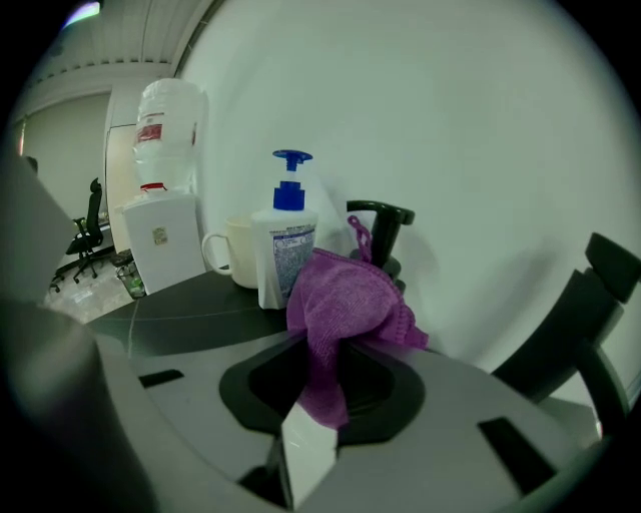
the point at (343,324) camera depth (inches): 3.6
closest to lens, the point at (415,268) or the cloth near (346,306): cloth near (346,306)
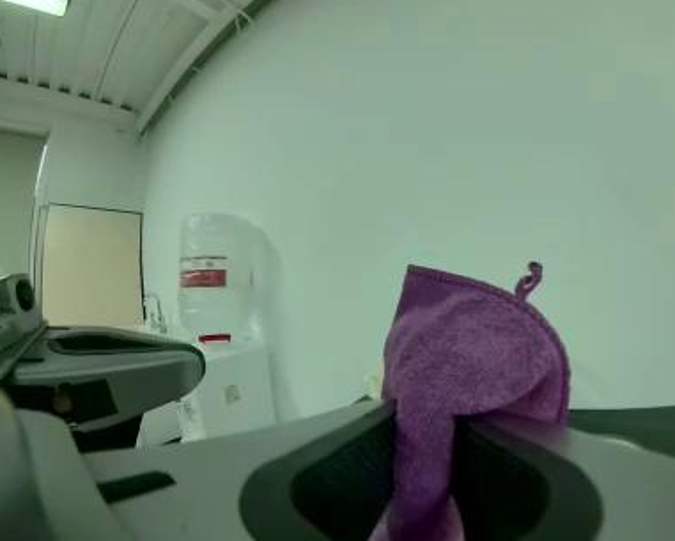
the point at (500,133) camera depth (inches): 20.0
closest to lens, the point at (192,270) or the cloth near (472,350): cloth near (472,350)
